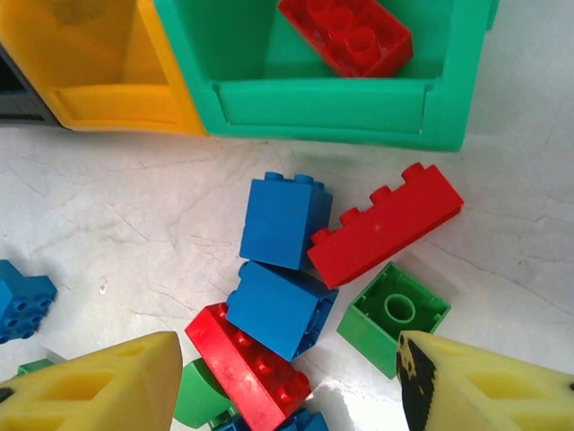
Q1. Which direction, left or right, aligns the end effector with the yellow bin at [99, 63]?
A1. Left

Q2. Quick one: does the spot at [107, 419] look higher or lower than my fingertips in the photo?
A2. Lower

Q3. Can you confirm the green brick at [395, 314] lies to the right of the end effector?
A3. Yes

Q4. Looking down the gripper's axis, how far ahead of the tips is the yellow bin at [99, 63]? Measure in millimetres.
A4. Roughly 193 mm

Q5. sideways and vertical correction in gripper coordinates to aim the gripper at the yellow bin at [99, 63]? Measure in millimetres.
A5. Left by 129 mm and up by 61 mm

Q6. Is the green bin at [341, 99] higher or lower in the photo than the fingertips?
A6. Higher

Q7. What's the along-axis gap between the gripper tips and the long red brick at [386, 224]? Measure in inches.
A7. Roughly 2.3 in

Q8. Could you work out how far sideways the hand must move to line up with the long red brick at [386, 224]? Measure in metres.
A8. Right by 0.039 m

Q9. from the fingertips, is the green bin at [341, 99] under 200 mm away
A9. Yes

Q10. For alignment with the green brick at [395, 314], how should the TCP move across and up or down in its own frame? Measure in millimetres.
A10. Right by 48 mm and down by 35 mm

